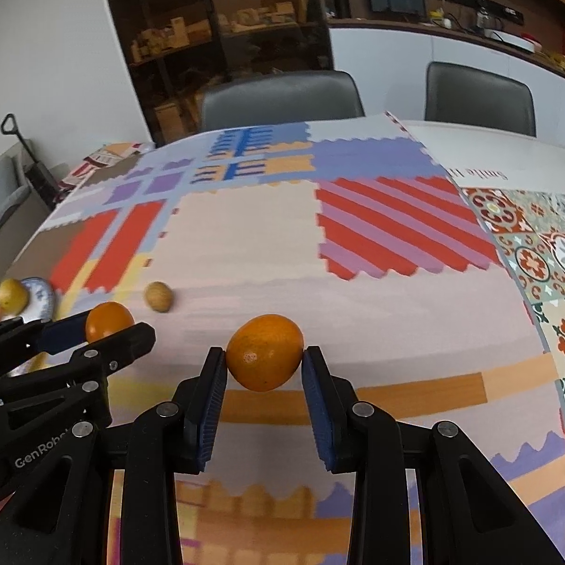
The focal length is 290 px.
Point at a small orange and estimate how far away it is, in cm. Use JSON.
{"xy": [263, 353], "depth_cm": 10.9}
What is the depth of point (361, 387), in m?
0.18
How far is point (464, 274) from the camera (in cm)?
21.9
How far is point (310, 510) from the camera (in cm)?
12.8
